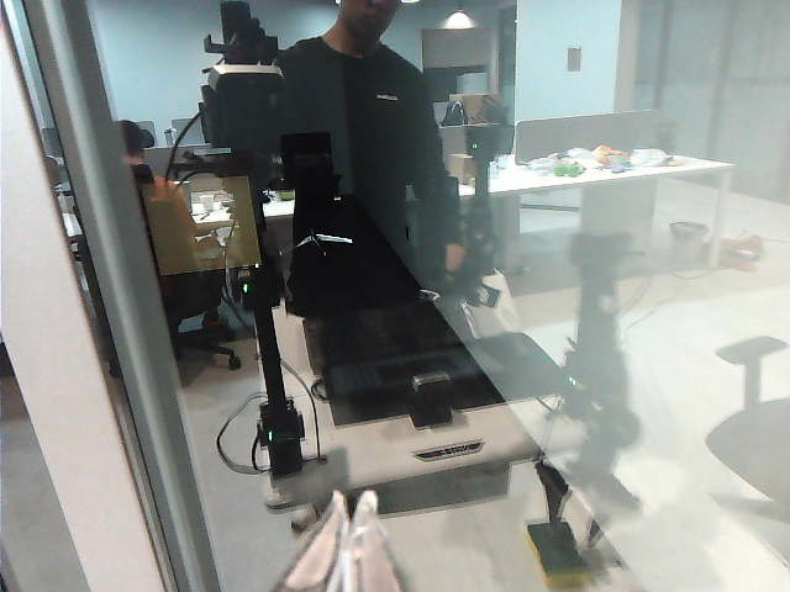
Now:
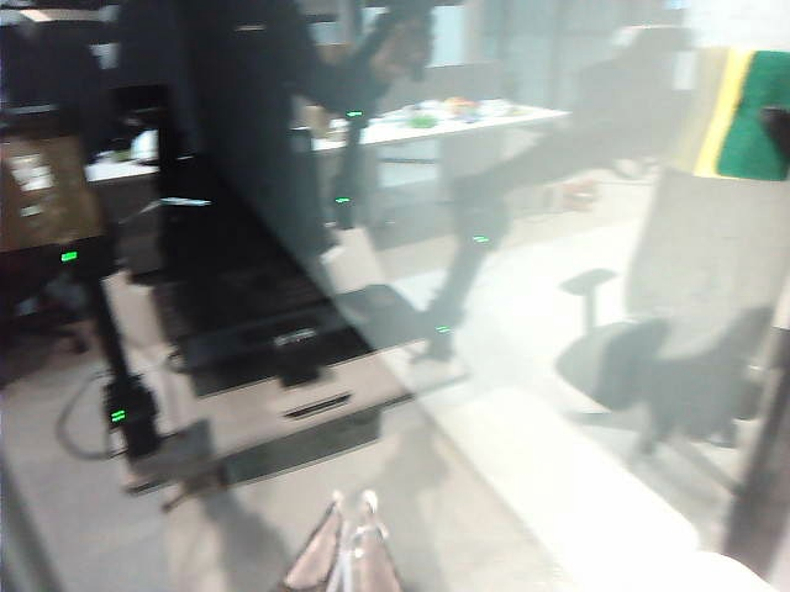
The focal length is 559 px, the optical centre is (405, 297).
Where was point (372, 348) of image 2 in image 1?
[505, 398]
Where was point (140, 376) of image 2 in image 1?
[291, 400]
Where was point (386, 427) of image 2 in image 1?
[515, 483]
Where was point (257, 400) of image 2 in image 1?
[390, 436]
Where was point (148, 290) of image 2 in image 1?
[302, 319]
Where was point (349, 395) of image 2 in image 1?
[479, 443]
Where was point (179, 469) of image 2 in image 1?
[314, 493]
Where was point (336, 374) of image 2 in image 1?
[467, 420]
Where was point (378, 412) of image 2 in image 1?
[508, 465]
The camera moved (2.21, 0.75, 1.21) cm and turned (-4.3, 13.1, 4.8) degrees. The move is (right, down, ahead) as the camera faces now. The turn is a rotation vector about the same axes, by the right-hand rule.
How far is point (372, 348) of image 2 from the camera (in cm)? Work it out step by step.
In image 1: (505, 398)
Lens distortion: small
With the camera's turn undone = (505, 398) rotated by (4.3, -13.1, -4.8) degrees = (382, 351)
Disparity in x = 382 − 372 = 10 px
Pixels from centre = 382 − 405 = -23 px
Depth = (focal length × move right − pixels from centre × move ahead) / disparity = (559 × 2.21 − (-23) × 1.21) / 10 = (1235.39 − (-27.83)) / 10 = 1263.22 / 10 = 126.3 cm
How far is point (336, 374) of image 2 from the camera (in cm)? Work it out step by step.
In image 1: (467, 420)
Lens distortion: small
With the camera's turn undone = (467, 420) rotated by (4.3, -13.1, -4.8) degrees = (347, 376)
Disparity in x = 347 − 336 = 11 px
Pixels from centre = 347 − 405 = -58 px
Depth = (focal length × move right − pixels from centre × move ahead) / disparity = (559 × 2.21 − (-58) × 1.21) / 11 = (1235.39 − (-70.18)) / 11 = 1305.57 / 11 = 118.7 cm
